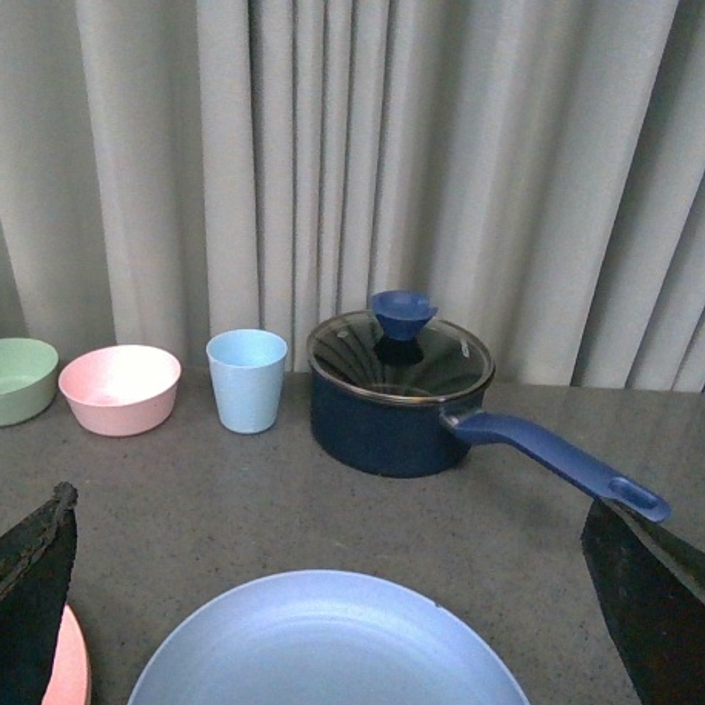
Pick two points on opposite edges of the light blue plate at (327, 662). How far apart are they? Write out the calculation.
Actual size ≈ 19.8 cm
Edges: (154, 654), (496, 654)
Size in the image = 496 - 154 = 342 px
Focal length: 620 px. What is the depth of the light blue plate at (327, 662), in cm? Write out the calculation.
Distance from the camera = focal length × actual size / size in the image = 620 × 19.8 / 342 = 35.9 cm
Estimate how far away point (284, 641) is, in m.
0.386
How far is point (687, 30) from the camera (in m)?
0.505
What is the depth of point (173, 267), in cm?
65.3
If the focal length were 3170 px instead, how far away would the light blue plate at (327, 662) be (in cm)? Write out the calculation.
Distance from the camera = focal length × actual size / size in the image = 3170 × 19.8 / 342 = 183.5 cm
